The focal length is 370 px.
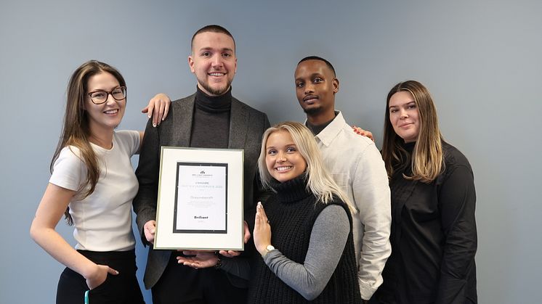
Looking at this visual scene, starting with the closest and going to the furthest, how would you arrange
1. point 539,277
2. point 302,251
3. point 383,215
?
point 302,251 → point 383,215 → point 539,277

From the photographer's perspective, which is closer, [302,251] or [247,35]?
[302,251]

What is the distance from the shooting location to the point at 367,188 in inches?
62.4

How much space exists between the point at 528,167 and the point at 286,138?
4.50 feet

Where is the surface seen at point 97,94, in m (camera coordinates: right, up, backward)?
(-0.69, 0.23, -1.47)

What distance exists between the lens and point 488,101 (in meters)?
1.94

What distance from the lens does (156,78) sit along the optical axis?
208 cm

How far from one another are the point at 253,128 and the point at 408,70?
94 cm

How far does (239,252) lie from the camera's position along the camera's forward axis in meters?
1.51

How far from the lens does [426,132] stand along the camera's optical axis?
1696mm

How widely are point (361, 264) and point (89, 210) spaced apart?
1.14 metres

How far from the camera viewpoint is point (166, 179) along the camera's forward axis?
1.51m

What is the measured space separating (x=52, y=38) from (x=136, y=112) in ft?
1.96

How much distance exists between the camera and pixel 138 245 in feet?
6.69

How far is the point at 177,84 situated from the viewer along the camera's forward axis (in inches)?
82.3

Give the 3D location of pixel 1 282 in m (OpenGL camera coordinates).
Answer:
(-1.46, -0.71, -2.01)

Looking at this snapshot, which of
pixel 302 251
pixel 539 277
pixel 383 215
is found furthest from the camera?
pixel 539 277

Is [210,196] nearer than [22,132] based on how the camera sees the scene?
Yes

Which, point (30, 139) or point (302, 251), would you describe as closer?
point (302, 251)

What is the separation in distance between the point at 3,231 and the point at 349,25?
2.21 m

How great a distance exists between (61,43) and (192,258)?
1.43 meters

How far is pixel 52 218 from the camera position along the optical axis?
4.36ft

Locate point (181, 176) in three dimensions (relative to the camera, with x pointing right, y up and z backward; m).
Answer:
(-0.37, -0.10, -1.52)
